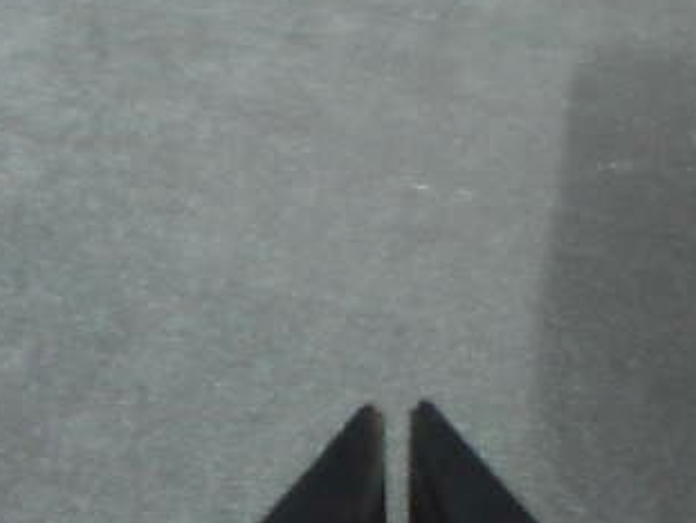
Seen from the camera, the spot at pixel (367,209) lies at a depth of 36 centimetres.
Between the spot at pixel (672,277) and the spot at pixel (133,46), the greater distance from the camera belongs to the spot at pixel (133,46).
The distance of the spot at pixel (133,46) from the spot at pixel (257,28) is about 6 centimetres.
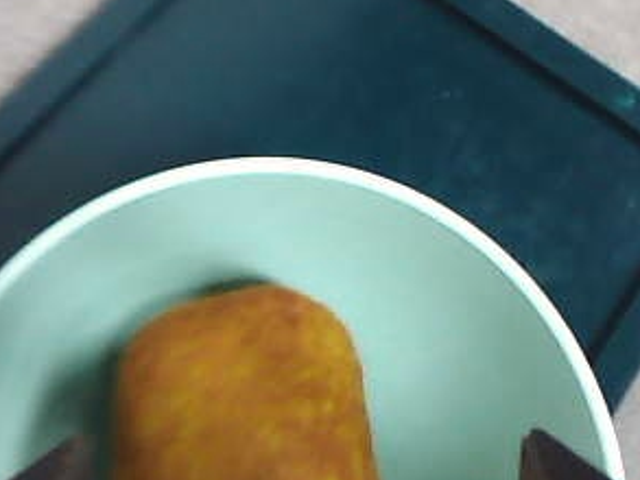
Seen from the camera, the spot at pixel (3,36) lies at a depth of 26 centimetres.
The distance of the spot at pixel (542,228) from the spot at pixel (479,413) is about 7 centimetres.
